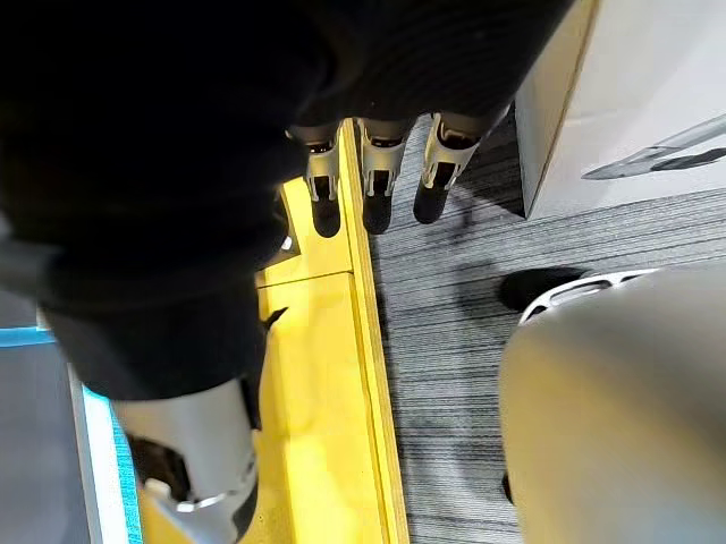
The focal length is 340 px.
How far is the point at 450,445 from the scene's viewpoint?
578 millimetres

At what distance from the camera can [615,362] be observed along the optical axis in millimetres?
127

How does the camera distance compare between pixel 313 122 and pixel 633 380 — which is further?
pixel 633 380

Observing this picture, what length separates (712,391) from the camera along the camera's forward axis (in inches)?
3.96

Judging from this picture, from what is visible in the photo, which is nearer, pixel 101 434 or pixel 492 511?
pixel 492 511

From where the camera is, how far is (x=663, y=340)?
0.390ft

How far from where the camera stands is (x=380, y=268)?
62.2 centimetres

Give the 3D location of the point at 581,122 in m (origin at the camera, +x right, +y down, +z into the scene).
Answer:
(0.156, -0.110, 0.235)

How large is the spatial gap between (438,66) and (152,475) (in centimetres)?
10.0

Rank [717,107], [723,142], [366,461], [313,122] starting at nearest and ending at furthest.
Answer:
[313,122], [717,107], [723,142], [366,461]

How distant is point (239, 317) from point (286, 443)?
43.4cm

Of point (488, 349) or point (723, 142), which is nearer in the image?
point (723, 142)

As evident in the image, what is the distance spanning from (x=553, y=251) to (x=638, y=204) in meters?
0.123

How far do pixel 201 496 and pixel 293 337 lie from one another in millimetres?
368

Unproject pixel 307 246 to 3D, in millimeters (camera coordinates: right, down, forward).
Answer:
(-57, -47, 433)

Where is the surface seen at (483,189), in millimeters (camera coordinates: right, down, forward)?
(209, -151, 553)

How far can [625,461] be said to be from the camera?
11.3cm

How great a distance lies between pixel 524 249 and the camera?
53.0cm

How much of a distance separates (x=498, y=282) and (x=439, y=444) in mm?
292

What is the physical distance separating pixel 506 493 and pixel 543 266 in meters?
0.365

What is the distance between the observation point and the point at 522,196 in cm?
53.5

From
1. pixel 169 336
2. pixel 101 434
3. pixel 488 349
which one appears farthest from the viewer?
pixel 101 434

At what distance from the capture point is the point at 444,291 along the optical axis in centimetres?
57.8
